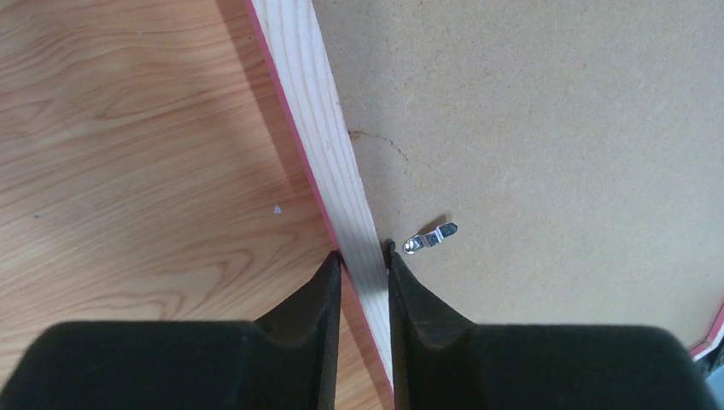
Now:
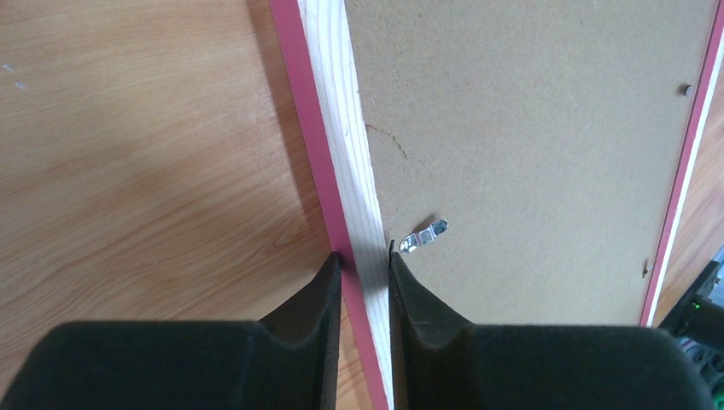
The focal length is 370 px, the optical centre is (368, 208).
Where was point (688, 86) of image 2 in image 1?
out of view
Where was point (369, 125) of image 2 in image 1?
moved
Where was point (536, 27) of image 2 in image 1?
out of view
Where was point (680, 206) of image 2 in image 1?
out of view
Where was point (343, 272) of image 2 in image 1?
on the gripper
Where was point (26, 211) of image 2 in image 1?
out of view
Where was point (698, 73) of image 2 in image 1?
out of view
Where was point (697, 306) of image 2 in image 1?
out of view
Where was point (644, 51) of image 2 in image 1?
out of view
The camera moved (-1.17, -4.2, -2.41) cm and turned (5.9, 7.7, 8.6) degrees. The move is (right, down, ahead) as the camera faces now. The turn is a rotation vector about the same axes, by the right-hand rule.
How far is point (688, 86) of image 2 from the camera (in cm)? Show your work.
Same point in image 1: out of view, so can't triangulate
Depth by eye ~ 27.5 cm
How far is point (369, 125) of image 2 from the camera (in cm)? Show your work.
Same point in image 1: it moved, so can't triangulate
Depth by eye ~ 12.9 cm
